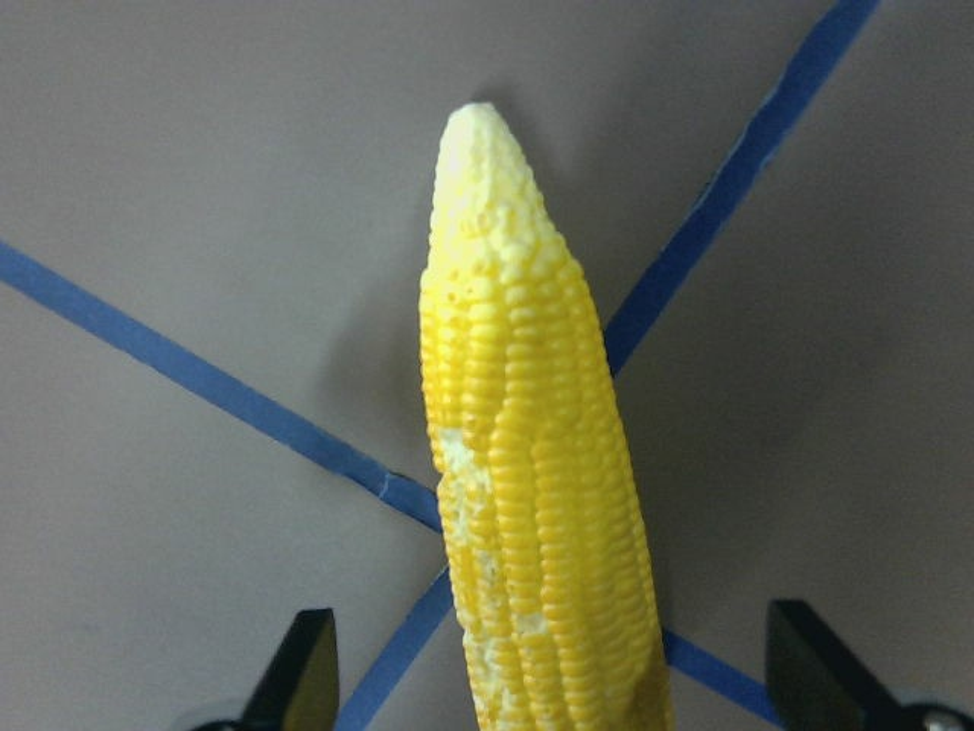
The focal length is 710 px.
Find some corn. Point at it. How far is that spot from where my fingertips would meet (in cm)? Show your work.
Where the fingertips would meet: pixel (545, 621), depth ≈ 16.0 cm
Corn: pixel (539, 503), depth ≈ 15.4 cm
Ahead = object depth − fingertip depth = 15.4 − 16.0 = -0.6 cm
Right of the fingertips ≈ -0.2 cm
Down from the fingertips ≈ -2.8 cm
Straight-line distance = √(ahead² + right² + down²) = √((-0.6)² + (-0.2)² + (-2.8)²) = 2.9 cm
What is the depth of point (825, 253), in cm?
18.4
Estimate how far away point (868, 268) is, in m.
0.185
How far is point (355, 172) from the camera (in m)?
0.180
